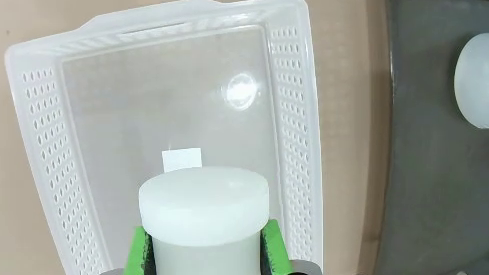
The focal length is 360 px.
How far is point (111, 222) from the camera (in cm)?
34.1
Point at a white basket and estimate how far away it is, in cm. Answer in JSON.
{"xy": [128, 87], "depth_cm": 30.8}
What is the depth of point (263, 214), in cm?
13.6
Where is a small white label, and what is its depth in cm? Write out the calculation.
Location: (193, 154)
Edges: (163, 161), (200, 157)
Size in pixels = √((200 - 163)² + (161 - 157)²) = 37 px
True size ≈ 3.3 cm
Distance = focal length · true size / size in pixels = 360 · 3.3 / 37 = 32.1 cm
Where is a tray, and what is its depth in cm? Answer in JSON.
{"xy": [448, 195], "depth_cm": 34.8}
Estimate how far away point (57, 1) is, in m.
0.285
